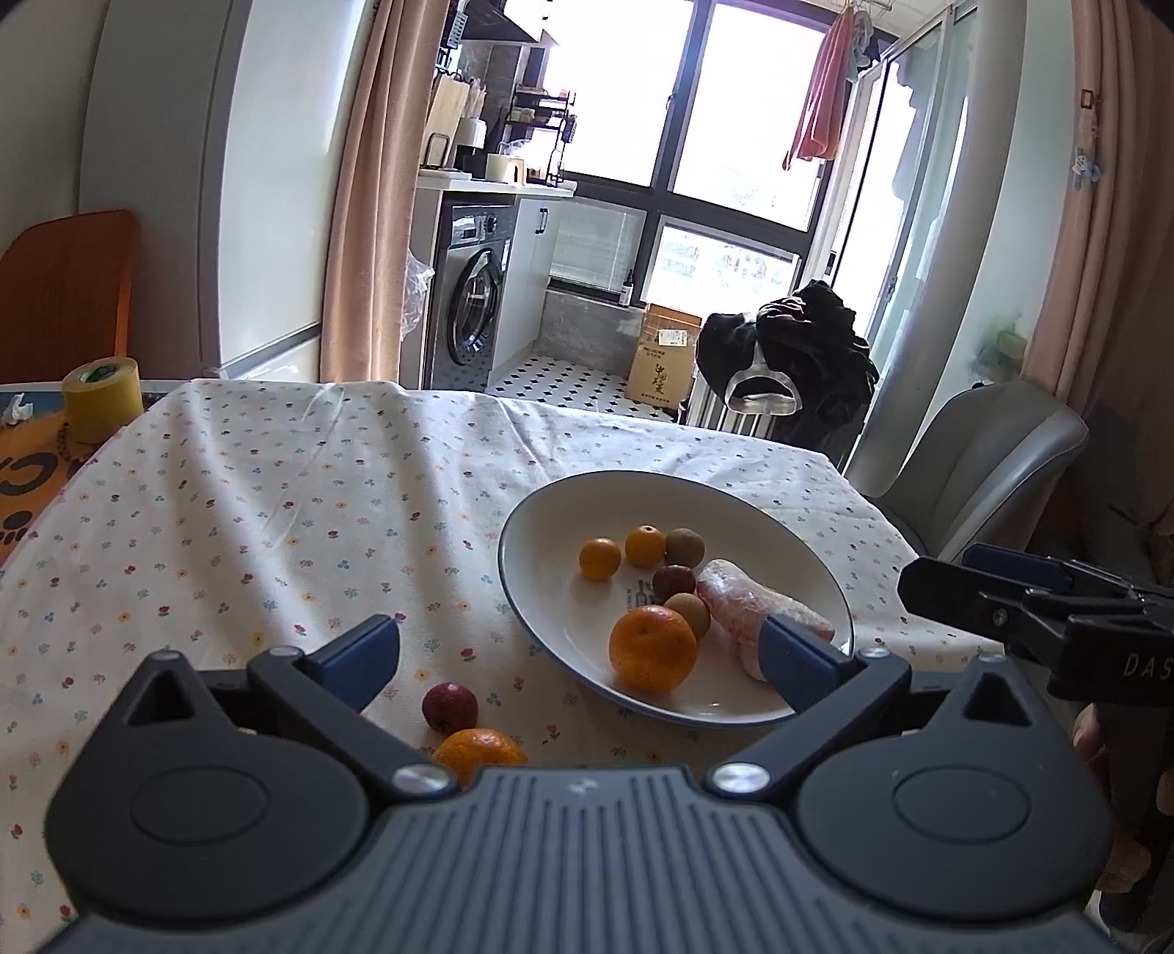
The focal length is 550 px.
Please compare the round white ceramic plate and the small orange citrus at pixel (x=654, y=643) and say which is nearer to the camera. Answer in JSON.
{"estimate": "small orange citrus"}
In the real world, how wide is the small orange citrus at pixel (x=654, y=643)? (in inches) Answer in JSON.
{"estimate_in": 1.6}
